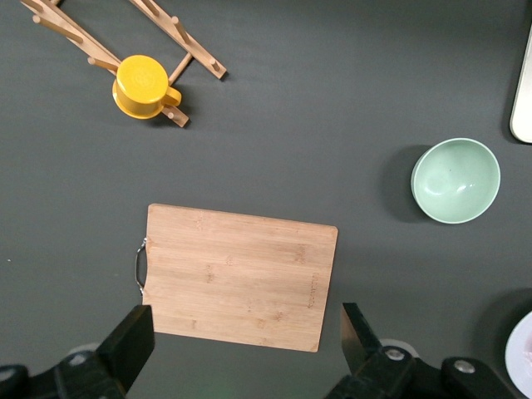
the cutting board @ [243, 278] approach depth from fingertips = 40 centimeters
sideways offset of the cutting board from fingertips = left by 4 centimeters
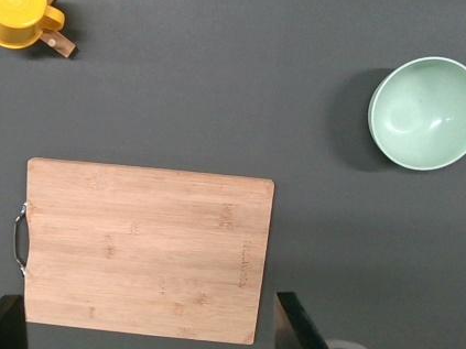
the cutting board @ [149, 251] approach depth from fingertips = 41 centimeters
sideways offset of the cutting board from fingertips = left by 3 centimeters
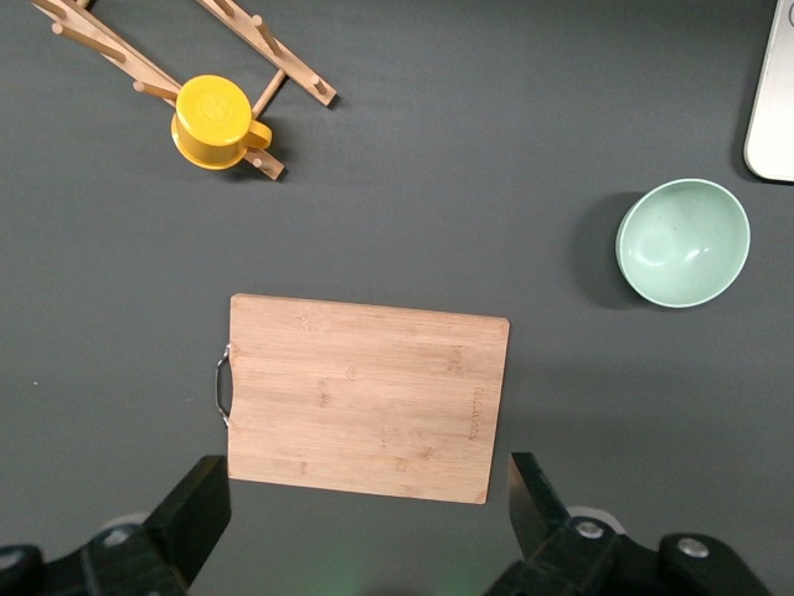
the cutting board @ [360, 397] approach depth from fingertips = 42 centimeters
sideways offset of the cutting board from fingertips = left by 4 centimeters
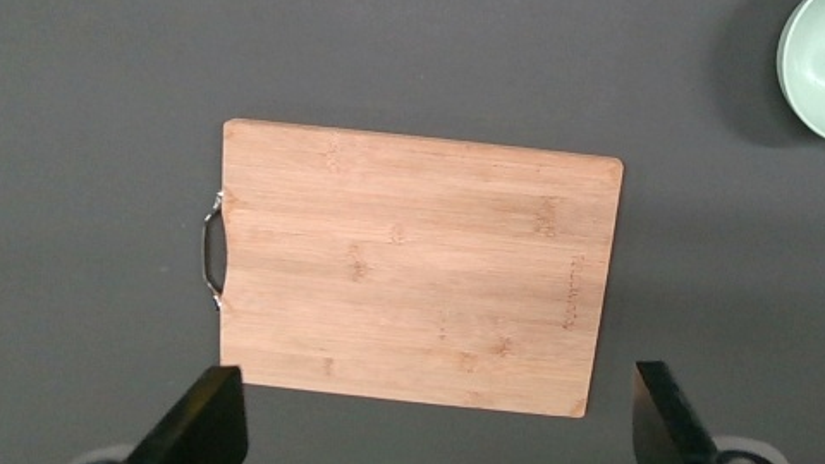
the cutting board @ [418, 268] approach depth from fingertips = 40 centimeters
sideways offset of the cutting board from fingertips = left by 5 centimeters
